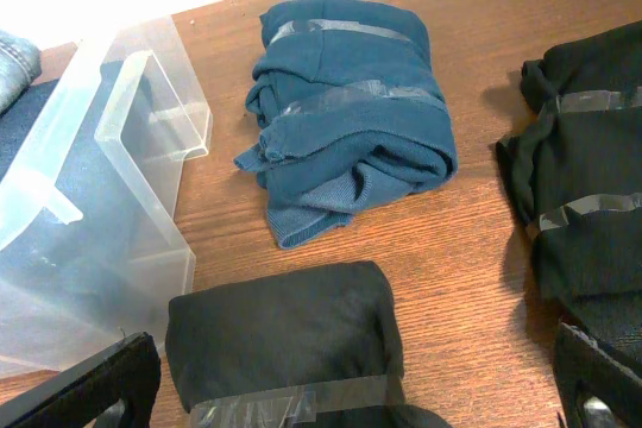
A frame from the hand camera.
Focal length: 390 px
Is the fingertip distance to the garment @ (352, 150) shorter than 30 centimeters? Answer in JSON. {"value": true}
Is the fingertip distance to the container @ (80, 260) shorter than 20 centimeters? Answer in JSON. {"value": true}
